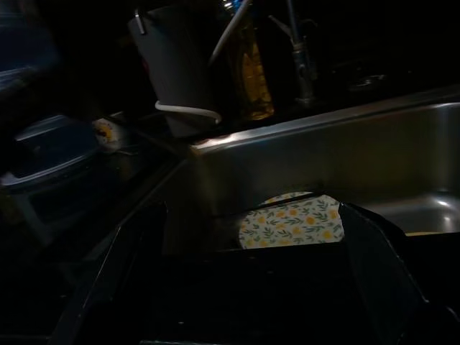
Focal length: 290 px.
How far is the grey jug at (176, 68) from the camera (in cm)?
58.0
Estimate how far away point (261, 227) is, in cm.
53.3
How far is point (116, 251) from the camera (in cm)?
7.6
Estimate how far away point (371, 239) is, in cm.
8.7
